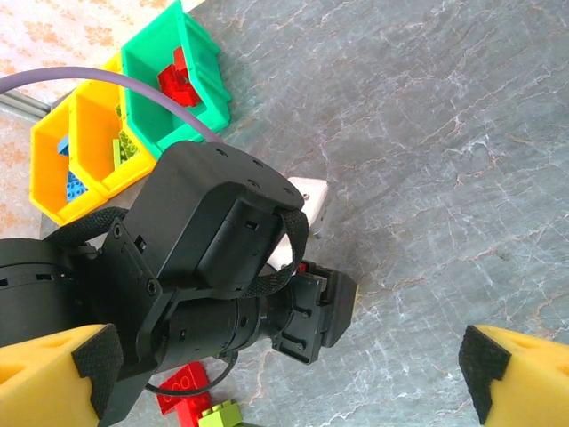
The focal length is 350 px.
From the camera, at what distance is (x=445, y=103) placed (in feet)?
1.09

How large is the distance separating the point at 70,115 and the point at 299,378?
0.51 m

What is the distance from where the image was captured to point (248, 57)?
0.48 m

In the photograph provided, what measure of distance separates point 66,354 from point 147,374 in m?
0.08

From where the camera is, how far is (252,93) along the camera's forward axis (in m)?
0.46

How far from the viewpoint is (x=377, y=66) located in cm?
37.8

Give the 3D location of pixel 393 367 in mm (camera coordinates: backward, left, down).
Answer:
(-310, -94, 141)

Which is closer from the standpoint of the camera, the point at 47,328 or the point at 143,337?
the point at 47,328

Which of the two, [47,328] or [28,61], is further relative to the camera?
[28,61]

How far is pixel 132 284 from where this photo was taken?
152 mm

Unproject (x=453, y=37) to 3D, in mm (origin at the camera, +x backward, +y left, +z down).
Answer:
(-342, -165, -172)

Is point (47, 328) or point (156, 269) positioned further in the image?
point (156, 269)

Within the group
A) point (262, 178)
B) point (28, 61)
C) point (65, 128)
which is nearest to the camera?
point (262, 178)

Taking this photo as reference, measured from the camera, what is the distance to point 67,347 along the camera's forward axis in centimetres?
7.6

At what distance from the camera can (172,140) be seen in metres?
0.46

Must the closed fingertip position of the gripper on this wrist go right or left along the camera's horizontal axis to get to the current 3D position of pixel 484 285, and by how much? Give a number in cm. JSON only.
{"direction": "right", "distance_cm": 16.4}

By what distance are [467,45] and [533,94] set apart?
0.263 ft

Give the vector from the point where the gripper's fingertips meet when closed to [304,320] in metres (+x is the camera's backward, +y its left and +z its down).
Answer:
(-0.150, -0.011, 0.042)

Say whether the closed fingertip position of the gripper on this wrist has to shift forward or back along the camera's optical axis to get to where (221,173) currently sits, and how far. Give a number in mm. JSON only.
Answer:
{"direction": "forward", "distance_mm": 48}

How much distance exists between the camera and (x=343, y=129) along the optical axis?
0.38m

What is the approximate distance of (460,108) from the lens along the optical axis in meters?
0.33

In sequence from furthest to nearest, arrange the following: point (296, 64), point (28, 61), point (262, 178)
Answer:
point (28, 61) → point (296, 64) → point (262, 178)

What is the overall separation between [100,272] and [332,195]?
0.25 m

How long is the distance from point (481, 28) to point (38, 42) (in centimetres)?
72.3

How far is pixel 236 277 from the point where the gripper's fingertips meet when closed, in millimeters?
76

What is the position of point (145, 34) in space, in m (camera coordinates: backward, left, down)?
(-0.482, 0.200, -0.246)

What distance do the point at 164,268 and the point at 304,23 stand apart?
0.41m
